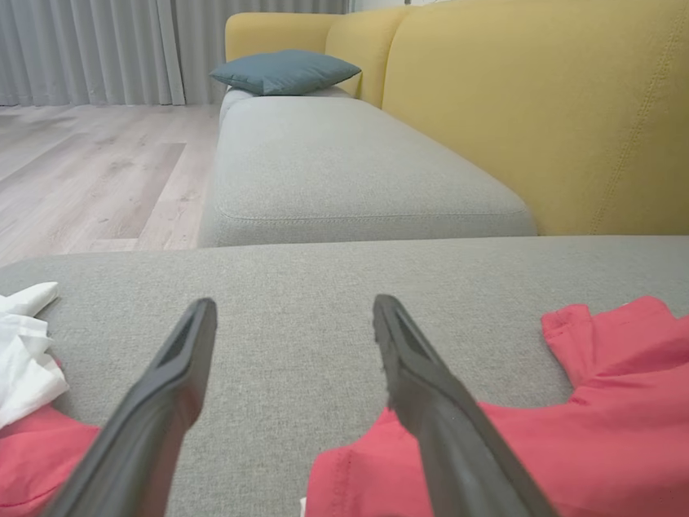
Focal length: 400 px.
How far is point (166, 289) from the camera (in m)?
0.36
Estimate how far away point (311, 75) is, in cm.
159.7
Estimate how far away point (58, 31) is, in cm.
311.1
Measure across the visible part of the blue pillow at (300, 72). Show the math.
True span: about 65.0 cm
Endpoints: (211, 72), (359, 72)
Span in pixels = 359 - 211 = 148 px
